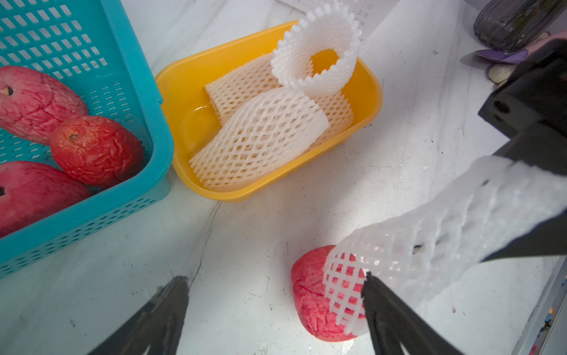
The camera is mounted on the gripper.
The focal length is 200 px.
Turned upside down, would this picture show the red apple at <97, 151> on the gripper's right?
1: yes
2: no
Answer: 1
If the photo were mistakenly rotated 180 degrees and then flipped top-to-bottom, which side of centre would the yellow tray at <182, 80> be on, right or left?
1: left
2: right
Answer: 2
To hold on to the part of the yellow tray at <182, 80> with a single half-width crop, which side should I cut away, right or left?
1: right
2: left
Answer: 1
